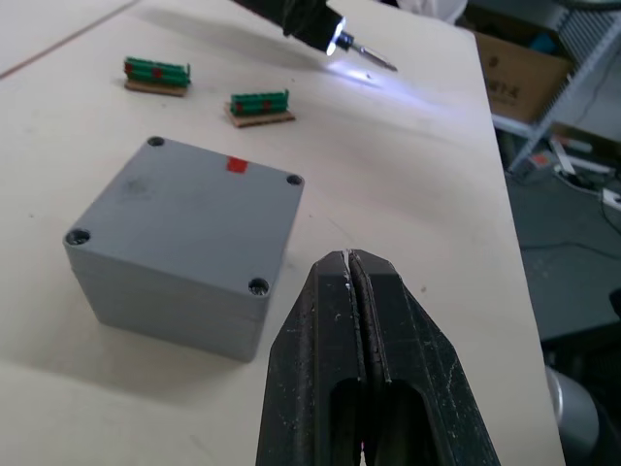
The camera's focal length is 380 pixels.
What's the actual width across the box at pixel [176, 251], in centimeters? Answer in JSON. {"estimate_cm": 7.5}
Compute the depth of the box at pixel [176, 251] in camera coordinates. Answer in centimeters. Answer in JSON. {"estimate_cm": 13.9}
